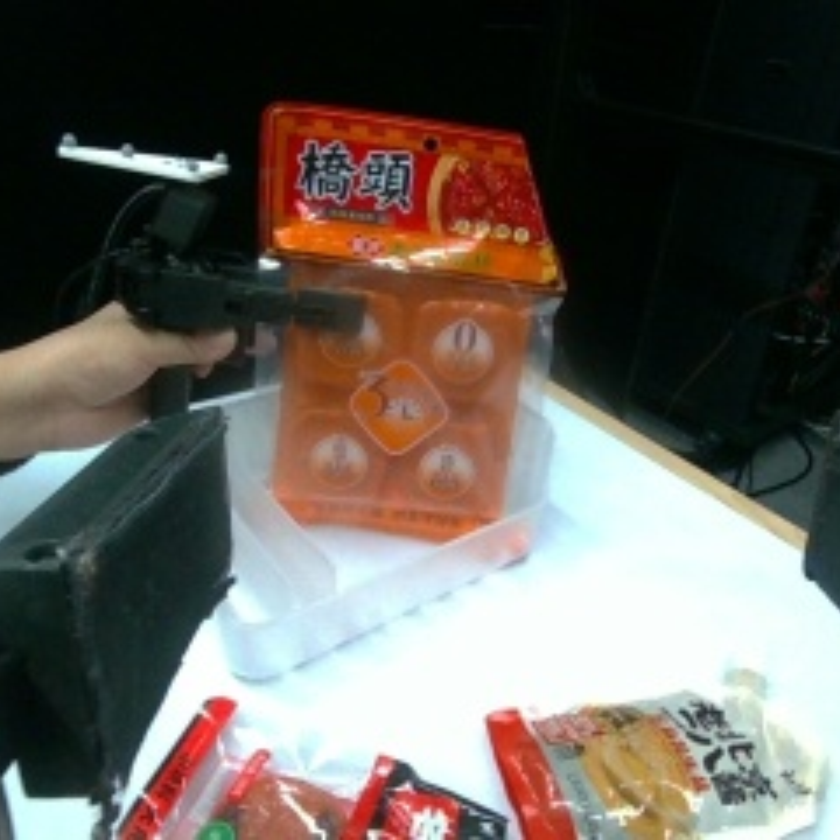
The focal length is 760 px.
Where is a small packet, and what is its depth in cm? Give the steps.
Location: (677, 764)
Opposite edges: (498, 761), (820, 761)
Size in the image = 820 - 498 = 322 px
Real size: about 16.0 cm
Depth = focal length * real size / size in the image = 760 * 16.0 / 322 = 37.8 cm
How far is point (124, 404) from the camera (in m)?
0.445
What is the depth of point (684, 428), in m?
1.773
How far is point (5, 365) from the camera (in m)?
0.409
